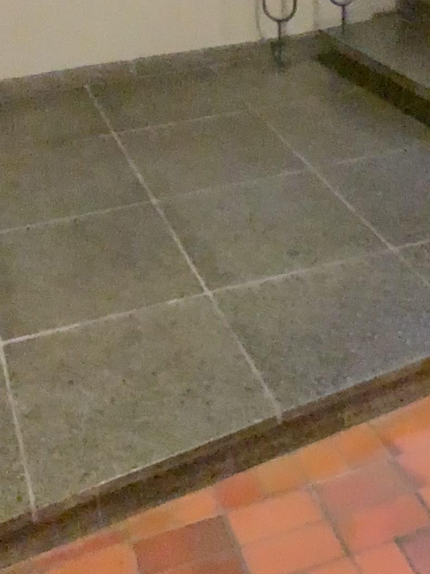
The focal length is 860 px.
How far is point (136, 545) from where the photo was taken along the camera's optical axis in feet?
5.91

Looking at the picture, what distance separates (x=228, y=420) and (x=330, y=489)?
27cm

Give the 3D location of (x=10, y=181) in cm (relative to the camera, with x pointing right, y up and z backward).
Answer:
(-69, 36, -297)

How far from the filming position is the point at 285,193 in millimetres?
2753

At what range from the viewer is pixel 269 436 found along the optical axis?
1.93 metres

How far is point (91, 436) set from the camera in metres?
1.87

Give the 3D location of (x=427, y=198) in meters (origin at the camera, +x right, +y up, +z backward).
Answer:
(0.66, 0.28, -2.66)

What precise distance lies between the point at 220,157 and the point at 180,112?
0.46 m

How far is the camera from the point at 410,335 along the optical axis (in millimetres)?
2079

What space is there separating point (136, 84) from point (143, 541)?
2311 mm

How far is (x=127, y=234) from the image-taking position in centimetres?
261

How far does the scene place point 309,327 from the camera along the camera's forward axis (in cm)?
214

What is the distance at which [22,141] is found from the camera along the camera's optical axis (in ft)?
10.7

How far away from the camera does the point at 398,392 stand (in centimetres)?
204

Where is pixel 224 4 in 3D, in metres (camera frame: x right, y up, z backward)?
(0.04, 1.21, -3.73)
